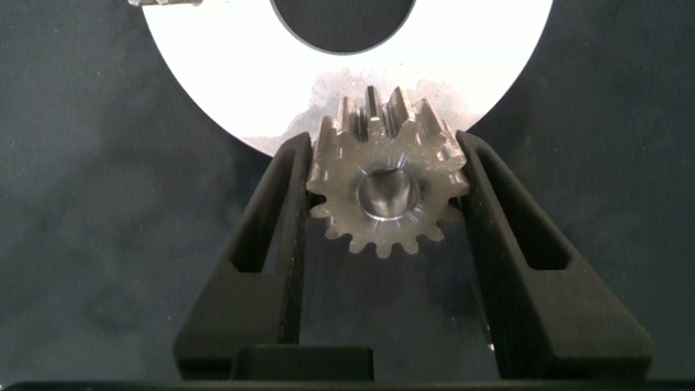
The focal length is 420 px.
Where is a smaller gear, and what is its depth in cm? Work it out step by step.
Pixel: (383, 190)
Opposite edges: (314, 158), (468, 188)
Span in the image = √((468 - 314)² + (188 - 158)²) = 157 px
Real span ≈ 3.9 cm
Distance from the camera = focal length · real span / span in the image = 420 · 3.9 / 157 = 10.4 cm
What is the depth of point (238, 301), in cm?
7.1
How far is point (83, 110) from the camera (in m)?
0.163
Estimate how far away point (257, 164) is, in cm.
16.7
